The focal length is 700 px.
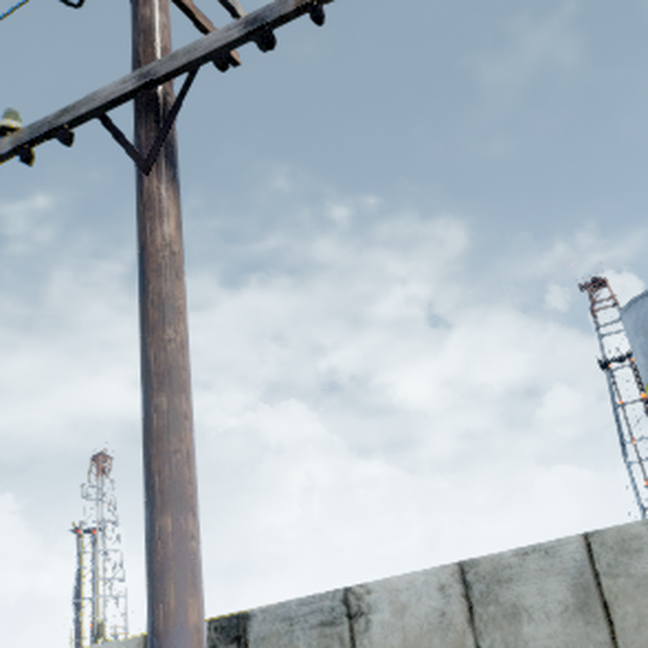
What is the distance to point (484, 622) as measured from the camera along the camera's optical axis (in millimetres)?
6299

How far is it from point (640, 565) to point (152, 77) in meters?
5.34

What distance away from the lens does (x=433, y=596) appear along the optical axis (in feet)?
21.6

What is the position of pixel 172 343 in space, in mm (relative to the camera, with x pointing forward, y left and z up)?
(3235, 654, -86)

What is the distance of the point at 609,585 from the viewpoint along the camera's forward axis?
588 centimetres

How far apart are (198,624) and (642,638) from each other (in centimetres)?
449

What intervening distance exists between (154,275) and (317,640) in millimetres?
5006

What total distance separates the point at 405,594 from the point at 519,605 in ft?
3.65

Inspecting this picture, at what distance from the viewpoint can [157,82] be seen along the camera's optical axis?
379cm

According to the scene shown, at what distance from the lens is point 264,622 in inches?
290

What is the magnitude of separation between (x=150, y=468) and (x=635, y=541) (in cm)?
466

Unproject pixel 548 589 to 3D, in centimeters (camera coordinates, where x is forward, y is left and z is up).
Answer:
(612, -202, -237)

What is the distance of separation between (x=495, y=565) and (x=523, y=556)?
11.1 inches

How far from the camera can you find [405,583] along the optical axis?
6773 mm

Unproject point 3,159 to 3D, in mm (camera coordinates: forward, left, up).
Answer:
(4210, 1784, 937)

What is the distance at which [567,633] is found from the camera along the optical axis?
5.93m

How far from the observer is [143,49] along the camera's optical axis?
13.0 feet

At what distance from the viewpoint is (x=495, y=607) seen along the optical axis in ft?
20.6
